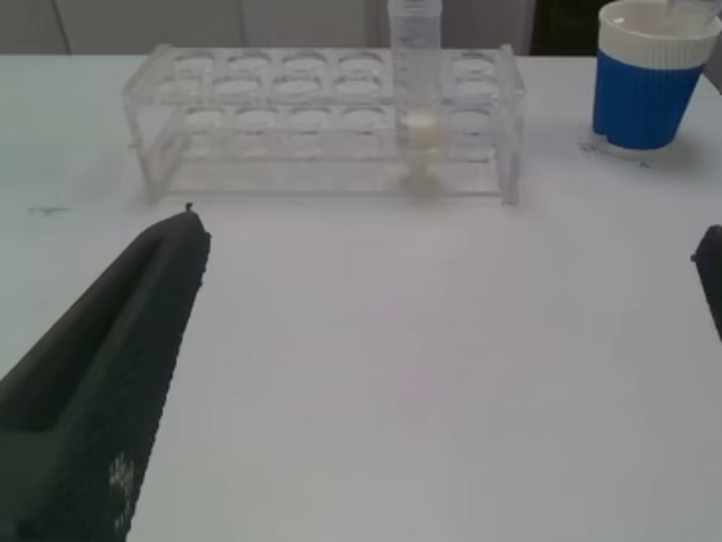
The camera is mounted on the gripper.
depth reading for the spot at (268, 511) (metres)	0.26
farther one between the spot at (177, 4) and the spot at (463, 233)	spot at (177, 4)
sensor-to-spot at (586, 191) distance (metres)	0.41
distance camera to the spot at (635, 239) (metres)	0.38
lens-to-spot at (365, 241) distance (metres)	0.38
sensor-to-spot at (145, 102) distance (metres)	0.39
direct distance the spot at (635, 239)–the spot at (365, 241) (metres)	0.16
